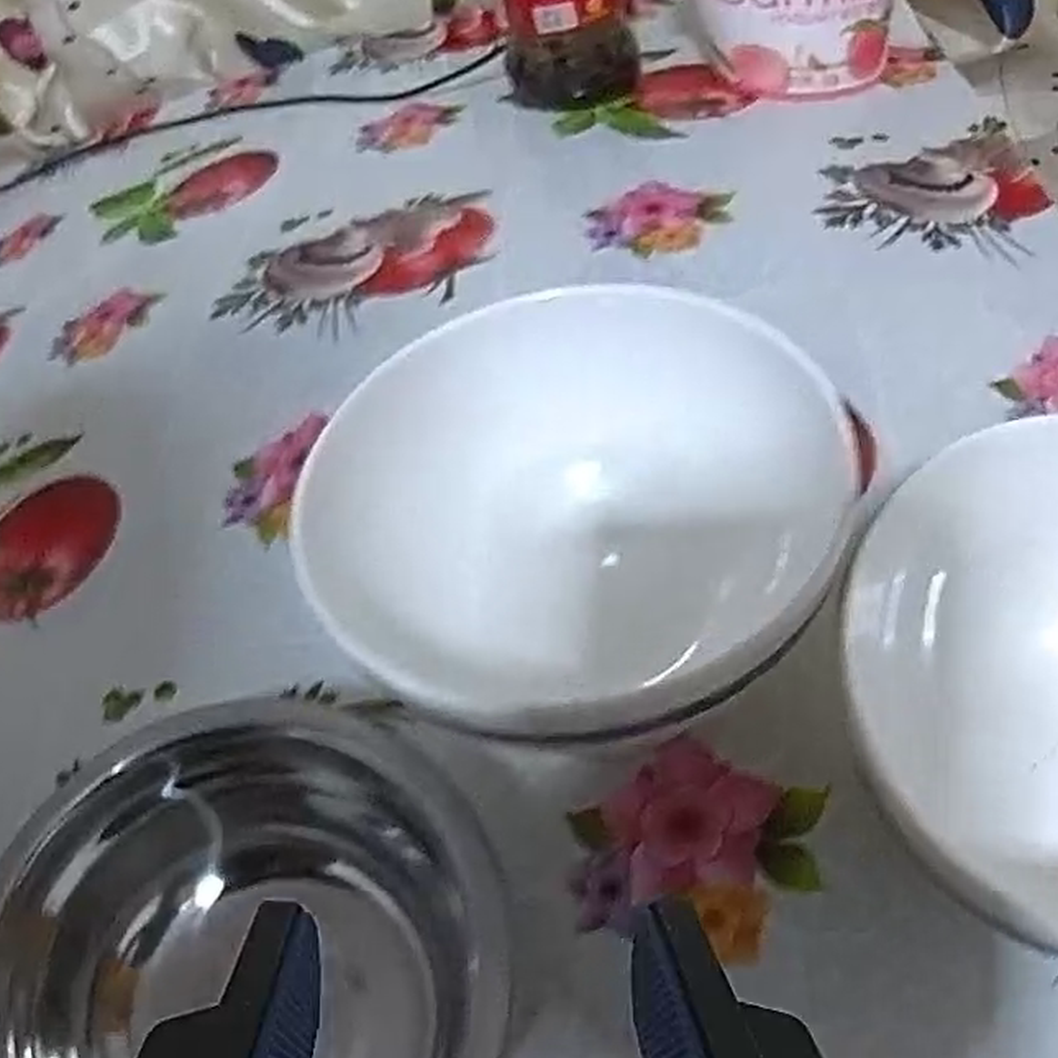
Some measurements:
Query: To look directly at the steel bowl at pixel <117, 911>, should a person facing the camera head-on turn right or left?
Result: right
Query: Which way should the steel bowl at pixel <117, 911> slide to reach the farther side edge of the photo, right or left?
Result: right
